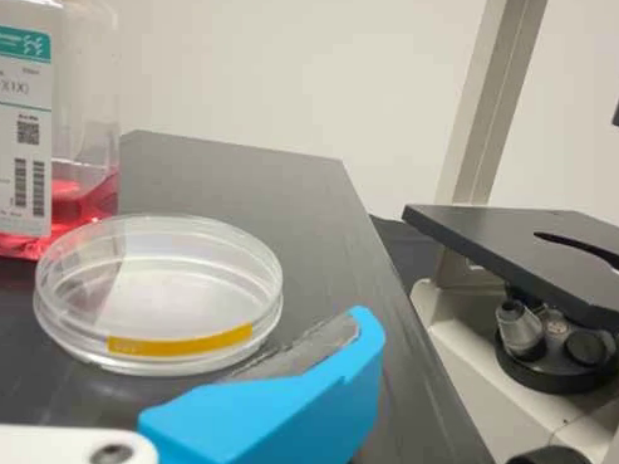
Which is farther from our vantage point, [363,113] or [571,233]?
[363,113]

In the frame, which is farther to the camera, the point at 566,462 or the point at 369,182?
the point at 369,182

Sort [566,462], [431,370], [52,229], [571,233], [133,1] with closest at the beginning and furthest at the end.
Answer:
[431,370], [52,229], [566,462], [571,233], [133,1]

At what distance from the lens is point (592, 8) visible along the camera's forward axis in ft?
3.166

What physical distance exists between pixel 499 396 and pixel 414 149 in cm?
73.4

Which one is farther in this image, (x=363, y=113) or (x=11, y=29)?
(x=363, y=113)

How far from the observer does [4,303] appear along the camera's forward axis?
0.732 ft

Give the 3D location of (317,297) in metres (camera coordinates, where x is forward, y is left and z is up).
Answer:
(0.273, -0.004, -0.033)

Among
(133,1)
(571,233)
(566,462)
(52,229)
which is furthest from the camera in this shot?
(133,1)

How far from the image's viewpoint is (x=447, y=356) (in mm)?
387

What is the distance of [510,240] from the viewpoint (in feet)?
1.114

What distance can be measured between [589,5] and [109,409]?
106.0 cm

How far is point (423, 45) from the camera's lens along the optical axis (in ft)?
3.183

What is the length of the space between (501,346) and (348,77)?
72.0cm

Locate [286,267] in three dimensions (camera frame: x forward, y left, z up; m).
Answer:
(0.305, 0.013, -0.020)

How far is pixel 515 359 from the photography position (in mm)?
344

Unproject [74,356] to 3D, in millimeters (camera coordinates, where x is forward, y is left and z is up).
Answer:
(194, 83, -44)

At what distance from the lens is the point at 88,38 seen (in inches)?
9.91

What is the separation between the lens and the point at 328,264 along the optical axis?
0.319m

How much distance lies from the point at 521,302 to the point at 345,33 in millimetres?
748

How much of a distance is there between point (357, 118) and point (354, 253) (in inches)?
27.62

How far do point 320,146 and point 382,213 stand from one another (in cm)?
17.7

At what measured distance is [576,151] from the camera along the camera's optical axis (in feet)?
3.412
